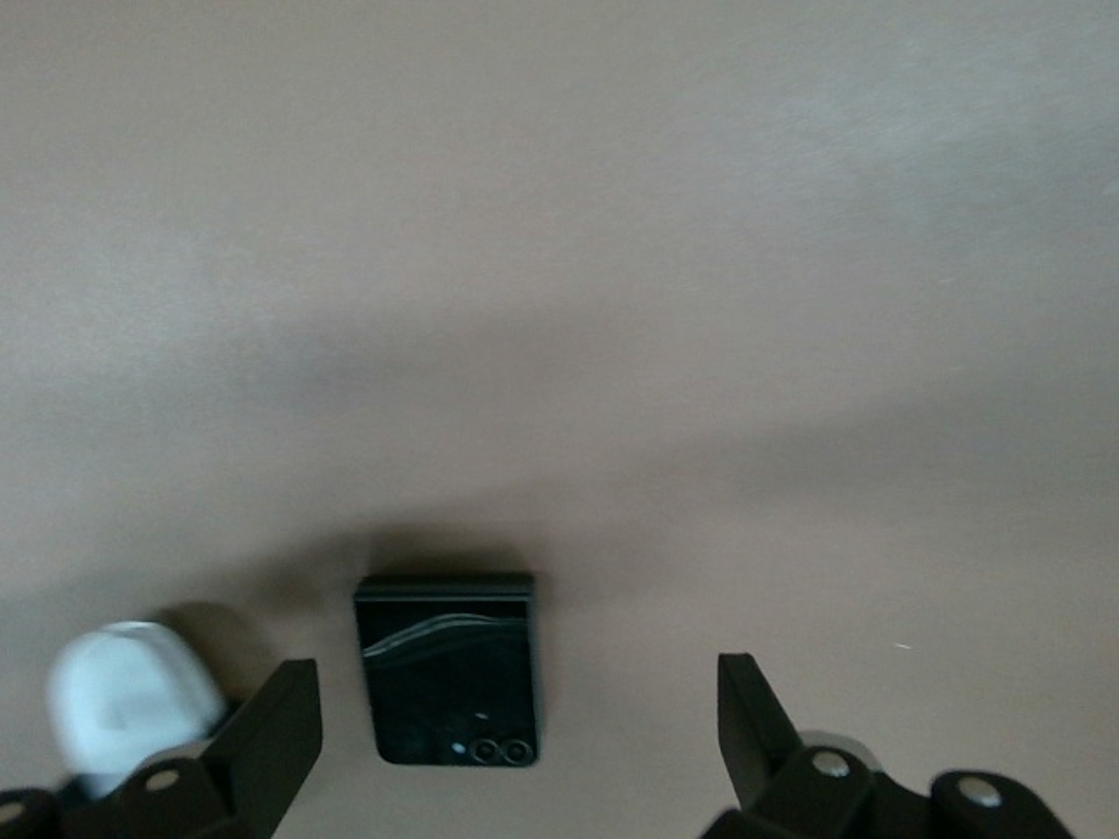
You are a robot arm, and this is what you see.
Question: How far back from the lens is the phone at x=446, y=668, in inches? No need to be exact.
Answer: 10 in

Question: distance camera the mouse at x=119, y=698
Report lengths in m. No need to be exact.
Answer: 0.26 m

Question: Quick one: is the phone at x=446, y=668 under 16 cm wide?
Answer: yes

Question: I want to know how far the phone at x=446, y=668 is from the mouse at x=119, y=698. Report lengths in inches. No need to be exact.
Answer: 5 in

